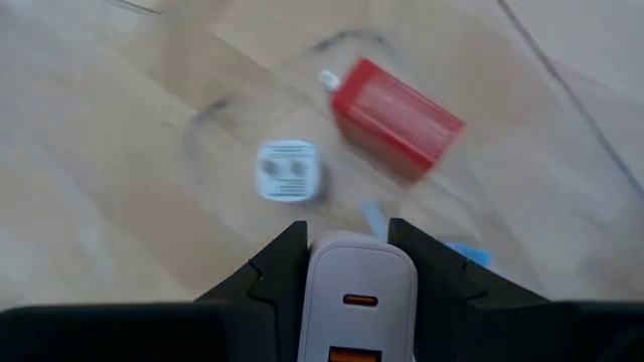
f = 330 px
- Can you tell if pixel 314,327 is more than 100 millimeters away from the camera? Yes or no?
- No
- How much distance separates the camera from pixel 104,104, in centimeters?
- Approx. 22.4 centimeters
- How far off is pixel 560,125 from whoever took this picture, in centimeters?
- Approx. 17.6 centimeters
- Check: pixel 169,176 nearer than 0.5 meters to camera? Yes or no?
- Yes
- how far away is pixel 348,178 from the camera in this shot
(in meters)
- Approx. 0.191 meters
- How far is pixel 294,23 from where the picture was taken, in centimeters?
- Approx. 20.9 centimeters
